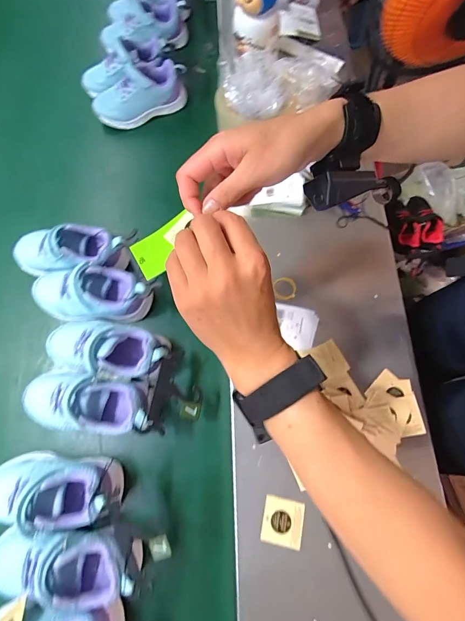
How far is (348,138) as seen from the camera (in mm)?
262

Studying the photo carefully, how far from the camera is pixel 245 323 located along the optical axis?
23.0 centimetres

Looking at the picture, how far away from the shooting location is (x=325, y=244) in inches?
24.01

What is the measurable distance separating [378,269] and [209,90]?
0.464 meters

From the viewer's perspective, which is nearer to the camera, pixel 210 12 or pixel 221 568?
pixel 221 568

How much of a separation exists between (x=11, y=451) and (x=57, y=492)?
0.284 meters

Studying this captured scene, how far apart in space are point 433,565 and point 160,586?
0.338 meters

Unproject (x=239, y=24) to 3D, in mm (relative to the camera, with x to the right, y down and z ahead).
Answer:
(12, -459, 485)

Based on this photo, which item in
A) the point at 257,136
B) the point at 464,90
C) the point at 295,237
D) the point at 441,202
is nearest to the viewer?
the point at 257,136

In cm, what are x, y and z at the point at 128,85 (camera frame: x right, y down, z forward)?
(-17.9, -39.2, 53.3)

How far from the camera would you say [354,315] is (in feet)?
2.044

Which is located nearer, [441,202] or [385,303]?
[385,303]

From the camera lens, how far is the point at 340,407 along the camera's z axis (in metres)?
0.408

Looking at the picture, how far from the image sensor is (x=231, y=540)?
43.3cm

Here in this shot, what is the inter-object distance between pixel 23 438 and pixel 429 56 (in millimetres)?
1044

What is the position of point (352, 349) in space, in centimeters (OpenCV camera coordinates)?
(22.4, 6.7, 61.0)

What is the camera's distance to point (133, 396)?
1.306 ft

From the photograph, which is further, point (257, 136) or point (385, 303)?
point (385, 303)

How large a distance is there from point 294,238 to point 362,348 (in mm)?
241

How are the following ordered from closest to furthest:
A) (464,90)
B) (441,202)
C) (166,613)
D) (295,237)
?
(464,90) → (166,613) → (295,237) → (441,202)

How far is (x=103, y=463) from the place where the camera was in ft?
1.386

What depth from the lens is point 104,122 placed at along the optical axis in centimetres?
56.5

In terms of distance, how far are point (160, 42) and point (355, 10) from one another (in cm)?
68.8
